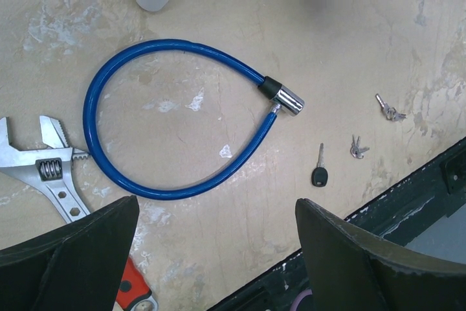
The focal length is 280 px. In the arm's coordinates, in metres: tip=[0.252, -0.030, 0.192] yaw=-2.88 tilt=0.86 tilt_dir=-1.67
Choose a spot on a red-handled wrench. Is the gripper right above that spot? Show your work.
Red-handled wrench: at (40, 168)
Where the gripper would land: (162, 170)
Error right in the picture ≈ -0.115 m
Error up in the picture ≈ 0.007 m
Picture right, in the arm's axes = (cos(yaw), sin(yaw)) = (cos(-2.88), sin(-2.88)) = (-0.966, -0.259)
Picture up, in the arm's axes = (-sin(yaw), cos(yaw)) = (0.259, -0.966)
Move = error right × picture right + error up × picture up = -0.115 × (-0.966, -0.259) + 0.007 × (0.259, -0.966) = (0.113, 0.023) m
New position = tip + move = (0.252, -0.030) + (0.113, 0.023) = (0.365, -0.007) m
Distance to move = √(0.113² + 0.023²) = 0.115 m
Lined up (within 0.02 m)? 0.115 ≥ 0.02, so no
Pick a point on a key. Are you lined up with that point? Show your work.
Key: at (318, 178)
Where the gripper would land: (162, 170)
Error right in the picture ≈ 0.223 m
Error up in the picture ≈ -0.019 m
Picture right, in the arm's axes = (cos(yaw), sin(yaw)) = (cos(-2.88), sin(-2.88)) = (-0.966, -0.259)
Picture up, in the arm's axes = (-sin(yaw), cos(yaw)) = (0.259, -0.966)
Move = error right × picture right + error up × picture up = 0.223 × (-0.966, -0.259) + (-0.019) × (0.259, -0.966) = (-0.220, -0.039) m
New position = tip + move = (0.252, -0.030) + (-0.220, -0.039) = (0.032, -0.069) m
Distance to move = √((-0.220)² + (-0.039)²) = 0.223 m
Lined up (within 0.02 m)? 0.223 ≥ 0.02, so no
